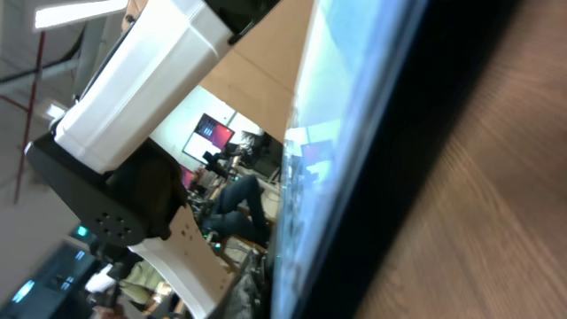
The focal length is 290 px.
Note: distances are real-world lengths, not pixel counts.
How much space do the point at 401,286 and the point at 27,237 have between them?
489.8 cm

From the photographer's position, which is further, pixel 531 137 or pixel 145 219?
pixel 531 137

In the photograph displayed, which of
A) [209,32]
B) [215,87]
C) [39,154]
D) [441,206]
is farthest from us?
[215,87]

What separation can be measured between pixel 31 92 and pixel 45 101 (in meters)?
0.194

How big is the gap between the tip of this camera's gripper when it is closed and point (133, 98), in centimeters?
18.1

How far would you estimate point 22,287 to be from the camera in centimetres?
362.5

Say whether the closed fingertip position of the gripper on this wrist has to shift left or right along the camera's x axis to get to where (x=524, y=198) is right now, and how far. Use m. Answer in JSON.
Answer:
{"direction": "right", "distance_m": 0.261}

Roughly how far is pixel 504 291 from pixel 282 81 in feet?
2.154

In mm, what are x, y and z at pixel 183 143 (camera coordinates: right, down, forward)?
(-1298, -188, 3847)

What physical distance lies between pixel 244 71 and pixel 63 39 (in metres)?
3.504

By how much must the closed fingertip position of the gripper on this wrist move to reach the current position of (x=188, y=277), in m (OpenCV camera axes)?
(-0.108, 0.105, 0.239)

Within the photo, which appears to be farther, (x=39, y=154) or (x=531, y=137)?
(x=531, y=137)

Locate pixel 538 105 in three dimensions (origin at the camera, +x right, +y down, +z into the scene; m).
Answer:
(0.320, -0.065, 0.354)

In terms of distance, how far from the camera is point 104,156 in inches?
9.52

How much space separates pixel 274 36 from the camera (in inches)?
28.80

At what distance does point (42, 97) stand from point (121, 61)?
4.224 metres

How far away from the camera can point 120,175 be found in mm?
268

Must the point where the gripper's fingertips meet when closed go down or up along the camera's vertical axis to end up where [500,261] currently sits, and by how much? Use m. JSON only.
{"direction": "down", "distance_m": 0.071}

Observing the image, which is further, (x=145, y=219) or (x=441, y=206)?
(x=441, y=206)

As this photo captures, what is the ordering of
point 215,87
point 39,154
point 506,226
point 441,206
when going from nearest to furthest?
1. point 39,154
2. point 506,226
3. point 441,206
4. point 215,87

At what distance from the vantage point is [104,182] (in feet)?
0.831

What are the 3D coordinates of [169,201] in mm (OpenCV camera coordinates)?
(-121, 47, 312)

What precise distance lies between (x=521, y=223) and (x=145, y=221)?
0.377 meters

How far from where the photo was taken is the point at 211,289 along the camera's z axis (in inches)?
14.11

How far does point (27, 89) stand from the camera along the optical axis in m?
3.197

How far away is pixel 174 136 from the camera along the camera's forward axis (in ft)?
12.718

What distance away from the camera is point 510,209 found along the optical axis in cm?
31.1
